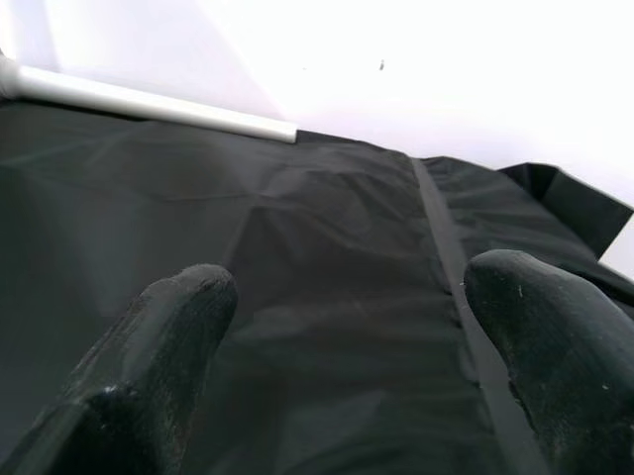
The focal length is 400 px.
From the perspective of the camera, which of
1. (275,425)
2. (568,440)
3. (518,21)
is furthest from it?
(518,21)

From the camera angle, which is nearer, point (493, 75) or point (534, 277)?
point (534, 277)

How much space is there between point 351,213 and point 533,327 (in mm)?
247

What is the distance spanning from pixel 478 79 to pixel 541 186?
15.5cm

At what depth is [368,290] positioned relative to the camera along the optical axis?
22.6cm

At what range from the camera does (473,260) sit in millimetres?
98

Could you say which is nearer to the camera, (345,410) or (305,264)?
(345,410)

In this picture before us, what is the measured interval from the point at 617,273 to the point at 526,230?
0.075 m

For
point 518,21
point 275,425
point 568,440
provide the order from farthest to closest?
point 518,21 > point 275,425 > point 568,440

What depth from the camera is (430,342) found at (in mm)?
194

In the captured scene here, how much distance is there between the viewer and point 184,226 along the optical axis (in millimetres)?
251

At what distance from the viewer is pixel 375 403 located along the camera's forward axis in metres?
0.155

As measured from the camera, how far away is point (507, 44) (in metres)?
0.485

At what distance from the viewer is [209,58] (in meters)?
0.530

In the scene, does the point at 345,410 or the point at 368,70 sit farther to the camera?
the point at 368,70

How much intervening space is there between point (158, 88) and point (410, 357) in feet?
1.702

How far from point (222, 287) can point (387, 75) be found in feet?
1.605

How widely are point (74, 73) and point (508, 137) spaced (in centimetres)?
59.3

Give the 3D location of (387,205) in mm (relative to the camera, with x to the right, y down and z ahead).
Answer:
(62, -24, 351)

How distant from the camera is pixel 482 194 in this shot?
1.432ft

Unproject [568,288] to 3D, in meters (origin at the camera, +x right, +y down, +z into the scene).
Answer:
(0.045, 0.010, 0.072)

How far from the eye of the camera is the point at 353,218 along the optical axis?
1.017ft

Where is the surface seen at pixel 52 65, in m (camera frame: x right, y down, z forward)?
(-0.363, -0.230, 0.549)
